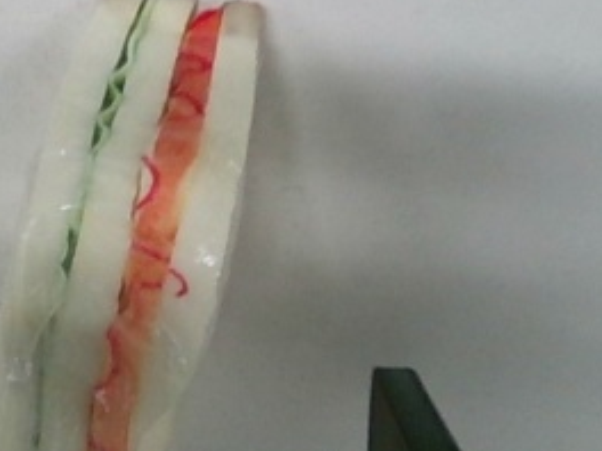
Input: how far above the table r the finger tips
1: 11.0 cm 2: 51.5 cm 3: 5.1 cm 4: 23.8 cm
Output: 1
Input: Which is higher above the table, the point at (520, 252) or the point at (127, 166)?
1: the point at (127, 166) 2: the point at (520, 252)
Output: 1
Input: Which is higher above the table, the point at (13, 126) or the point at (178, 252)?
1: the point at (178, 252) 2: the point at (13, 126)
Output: 1
